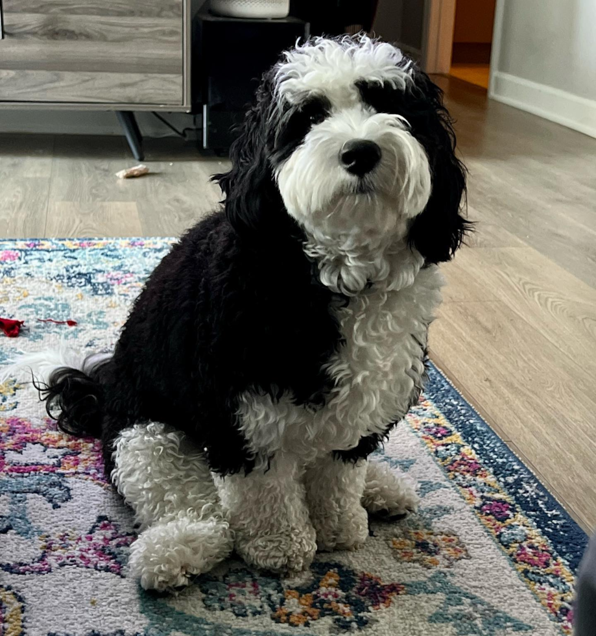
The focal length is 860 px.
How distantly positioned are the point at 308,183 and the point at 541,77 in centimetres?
404

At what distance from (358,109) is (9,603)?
0.72 metres

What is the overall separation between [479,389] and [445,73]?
4.61 metres

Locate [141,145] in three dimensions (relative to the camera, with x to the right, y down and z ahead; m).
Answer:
(-0.61, -0.68, 3.35)

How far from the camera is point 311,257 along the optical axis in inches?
39.6

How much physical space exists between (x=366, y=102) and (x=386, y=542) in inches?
24.6

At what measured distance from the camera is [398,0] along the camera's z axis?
634cm

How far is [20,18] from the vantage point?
299 cm

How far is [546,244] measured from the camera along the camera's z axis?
253cm

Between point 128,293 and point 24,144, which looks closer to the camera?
point 128,293

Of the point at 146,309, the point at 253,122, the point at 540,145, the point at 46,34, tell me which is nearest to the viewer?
the point at 253,122

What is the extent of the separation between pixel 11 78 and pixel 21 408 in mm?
1911

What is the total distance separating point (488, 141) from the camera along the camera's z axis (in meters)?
3.81

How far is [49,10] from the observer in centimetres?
299

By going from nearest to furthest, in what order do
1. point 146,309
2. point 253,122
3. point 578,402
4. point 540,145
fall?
point 253,122, point 146,309, point 578,402, point 540,145

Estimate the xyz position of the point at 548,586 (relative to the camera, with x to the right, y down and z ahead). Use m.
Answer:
(0.33, 0.36, 1.13)

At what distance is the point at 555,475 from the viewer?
1.39m

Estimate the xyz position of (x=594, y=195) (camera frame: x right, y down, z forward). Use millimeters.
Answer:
(1062, -438, 3064)

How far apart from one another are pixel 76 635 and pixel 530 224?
2.09m

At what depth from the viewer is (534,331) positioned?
1.94 metres

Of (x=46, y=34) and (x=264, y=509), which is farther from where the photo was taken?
(x=46, y=34)

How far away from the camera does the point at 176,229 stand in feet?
8.28

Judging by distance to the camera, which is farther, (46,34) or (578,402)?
(46,34)
